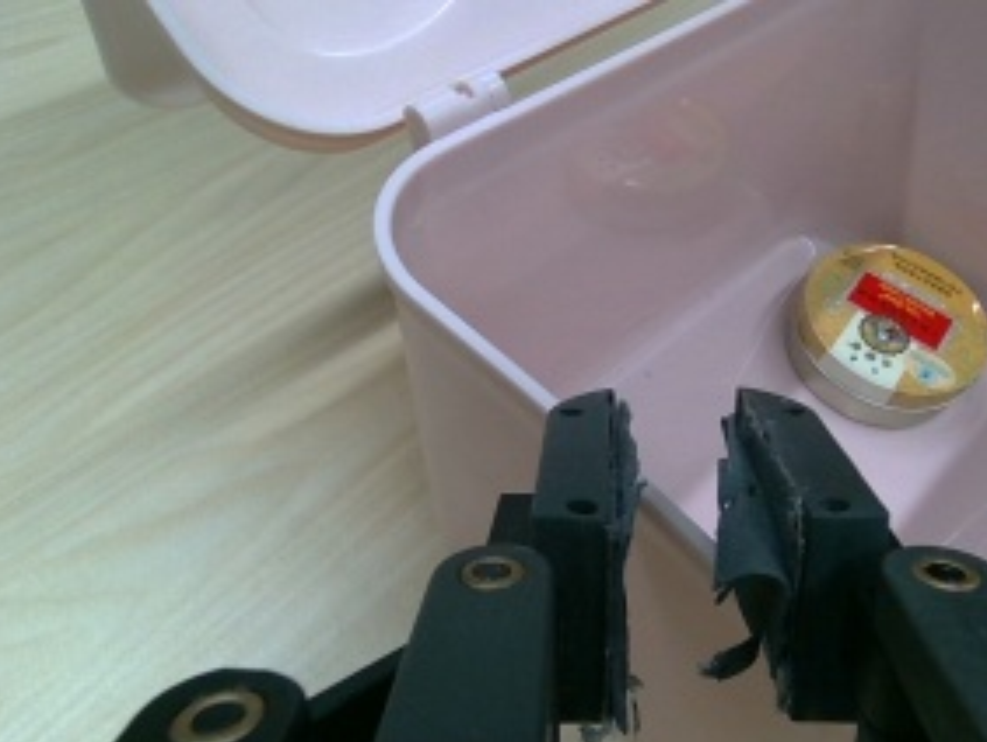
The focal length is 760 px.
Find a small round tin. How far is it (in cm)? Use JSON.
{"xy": [887, 337], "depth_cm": 26.5}
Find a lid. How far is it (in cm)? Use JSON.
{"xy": [316, 64], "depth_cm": 20.6}
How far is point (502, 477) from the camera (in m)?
0.149
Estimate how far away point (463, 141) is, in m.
0.141
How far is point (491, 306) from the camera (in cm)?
18.4
